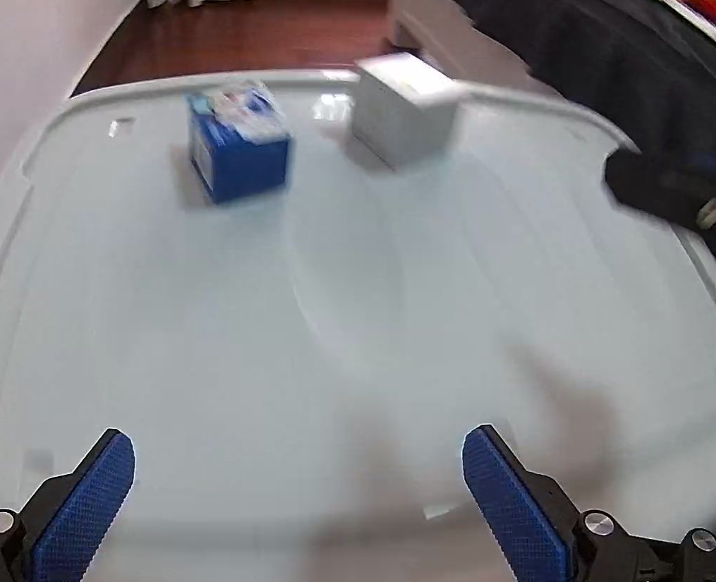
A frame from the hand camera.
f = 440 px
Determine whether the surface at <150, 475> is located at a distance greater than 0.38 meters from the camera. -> No.
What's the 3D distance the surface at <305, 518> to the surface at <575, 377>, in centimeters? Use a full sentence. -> The distance of the surface at <305, 518> from the surface at <575, 377> is about 17 centimeters.
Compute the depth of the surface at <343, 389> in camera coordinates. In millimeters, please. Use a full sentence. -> The depth of the surface at <343, 389> is 208 millimeters.
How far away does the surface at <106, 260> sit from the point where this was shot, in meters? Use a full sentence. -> The surface at <106, 260> is at a depth of 0.23 meters.
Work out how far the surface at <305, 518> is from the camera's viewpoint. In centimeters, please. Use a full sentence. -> From the lens, the surface at <305, 518> is about 17 centimeters away.
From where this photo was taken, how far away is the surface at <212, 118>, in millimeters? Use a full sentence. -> Looking through the camera, the surface at <212, 118> is about 249 millimeters away.
